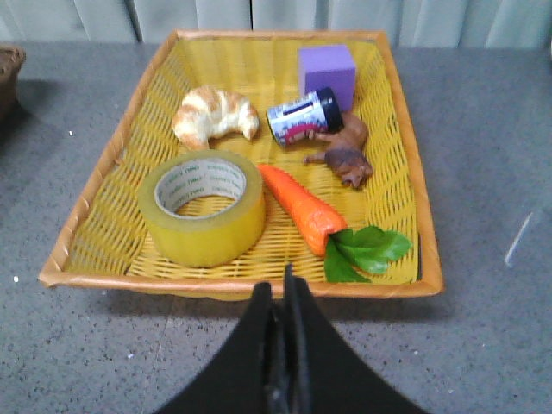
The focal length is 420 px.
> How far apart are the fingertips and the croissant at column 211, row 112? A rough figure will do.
The Euclidean distance from the gripper fingertips to the croissant at column 211, row 112 is 39 cm.
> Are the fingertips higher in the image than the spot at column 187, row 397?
Yes.
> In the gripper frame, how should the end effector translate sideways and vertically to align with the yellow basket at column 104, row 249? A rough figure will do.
The in-plane displacement from the gripper axis to the yellow basket at column 104, row 249 amounts to 15 cm left and 10 cm down.
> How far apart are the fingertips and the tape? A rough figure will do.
The Euclidean distance from the gripper fingertips to the tape is 24 cm.
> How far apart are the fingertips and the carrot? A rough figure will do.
The Euclidean distance from the gripper fingertips to the carrot is 25 cm.
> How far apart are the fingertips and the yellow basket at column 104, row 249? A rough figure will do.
The Euclidean distance from the gripper fingertips to the yellow basket is 28 cm.
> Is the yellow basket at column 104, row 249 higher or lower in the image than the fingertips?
In the image, the yellow basket at column 104, row 249 appears higher than the fingertips.
